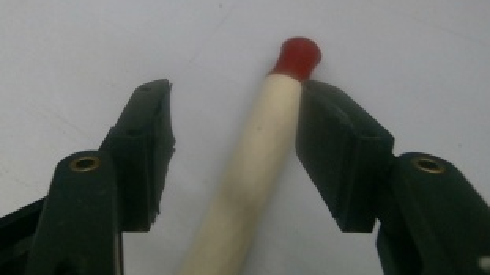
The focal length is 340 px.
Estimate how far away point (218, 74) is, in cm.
19.0
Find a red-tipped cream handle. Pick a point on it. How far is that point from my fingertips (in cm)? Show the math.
Where the fingertips would meet: pixel (234, 117), depth ≈ 11.2 cm
Red-tipped cream handle: pixel (218, 250), depth ≈ 12.6 cm
Forward = object depth − fingertip depth = 12.6 − 11.2 = 1.4 cm
Right of the fingertips ≈ -0.5 cm
Down from the fingertips ≈ 5.0 cm
Distance = √(forward² + right² + down²) = √(1.4² + (-0.5)² + 5.0²) = 5.2 cm
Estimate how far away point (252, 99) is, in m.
0.18
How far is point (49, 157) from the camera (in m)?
0.16
